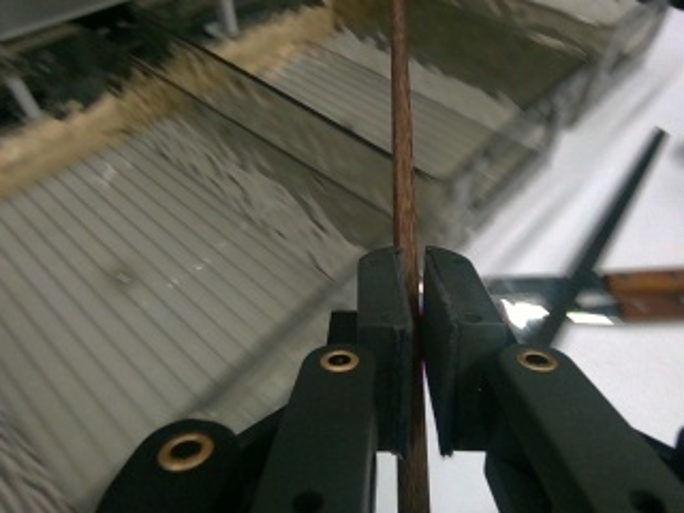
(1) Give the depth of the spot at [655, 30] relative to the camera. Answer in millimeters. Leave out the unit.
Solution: 361
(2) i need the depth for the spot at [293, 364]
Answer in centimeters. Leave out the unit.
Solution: 23.1
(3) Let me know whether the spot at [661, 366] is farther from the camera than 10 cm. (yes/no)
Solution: Yes
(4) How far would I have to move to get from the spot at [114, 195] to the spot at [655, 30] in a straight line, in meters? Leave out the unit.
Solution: 0.430
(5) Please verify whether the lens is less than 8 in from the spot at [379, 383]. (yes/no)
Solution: Yes
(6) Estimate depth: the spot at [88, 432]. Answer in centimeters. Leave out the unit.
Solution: 21.3
